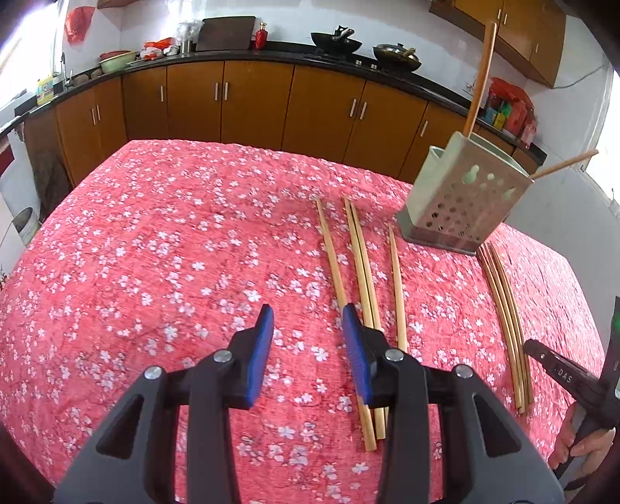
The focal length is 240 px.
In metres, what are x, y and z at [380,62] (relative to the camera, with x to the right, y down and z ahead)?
(0.435, -1.168, 1.061)

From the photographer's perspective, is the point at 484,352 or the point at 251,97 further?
the point at 251,97

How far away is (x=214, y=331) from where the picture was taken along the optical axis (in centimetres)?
15.6

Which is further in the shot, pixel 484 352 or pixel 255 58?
pixel 255 58

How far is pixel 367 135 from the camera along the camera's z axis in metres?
1.209

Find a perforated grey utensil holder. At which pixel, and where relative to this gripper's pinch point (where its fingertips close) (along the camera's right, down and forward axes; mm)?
(460, 209), offset (169, -83, 93)

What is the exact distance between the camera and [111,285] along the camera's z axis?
15.4 centimetres

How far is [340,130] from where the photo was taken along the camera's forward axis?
1.200 meters

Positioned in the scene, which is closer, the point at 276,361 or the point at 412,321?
the point at 276,361

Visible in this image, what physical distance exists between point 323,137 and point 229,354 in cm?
135.8

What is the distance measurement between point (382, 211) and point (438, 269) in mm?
103

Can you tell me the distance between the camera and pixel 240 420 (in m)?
0.119

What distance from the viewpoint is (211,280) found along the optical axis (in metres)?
0.183

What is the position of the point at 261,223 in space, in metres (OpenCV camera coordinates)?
(-0.048, -0.030, 0.238)

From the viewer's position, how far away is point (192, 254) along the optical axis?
195mm

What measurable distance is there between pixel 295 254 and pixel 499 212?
249 millimetres

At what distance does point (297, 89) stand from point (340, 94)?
0.223m

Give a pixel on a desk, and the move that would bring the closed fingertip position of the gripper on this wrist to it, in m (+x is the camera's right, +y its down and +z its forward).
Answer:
(154,240), offset (-0.149, -0.047, 0.065)

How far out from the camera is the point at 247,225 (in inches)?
9.17
